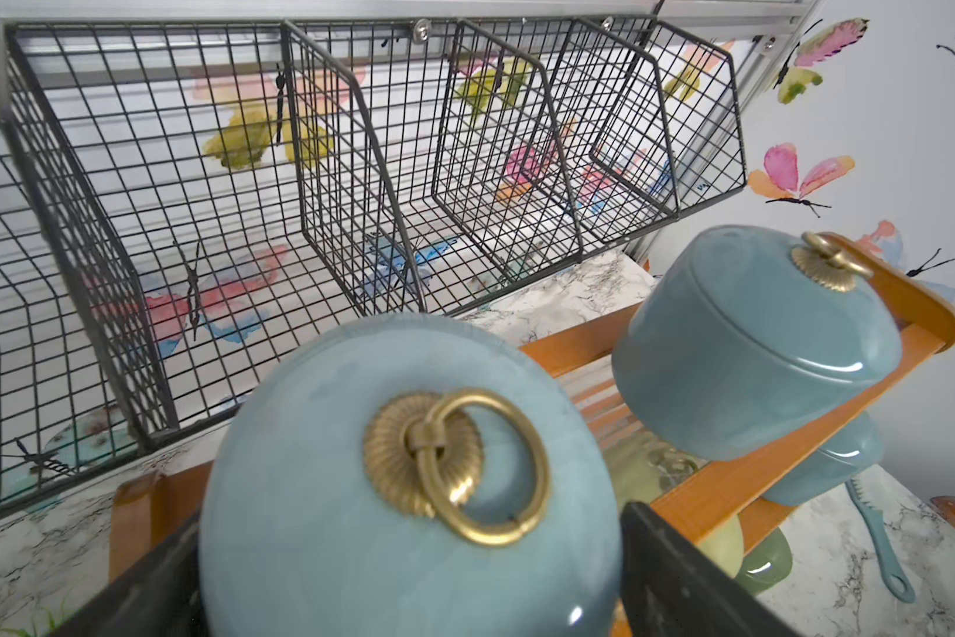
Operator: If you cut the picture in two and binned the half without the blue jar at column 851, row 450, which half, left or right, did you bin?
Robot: left
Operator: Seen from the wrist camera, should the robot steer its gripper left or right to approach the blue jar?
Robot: right
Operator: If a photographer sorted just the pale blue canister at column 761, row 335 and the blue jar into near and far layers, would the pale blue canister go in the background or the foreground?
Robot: the foreground
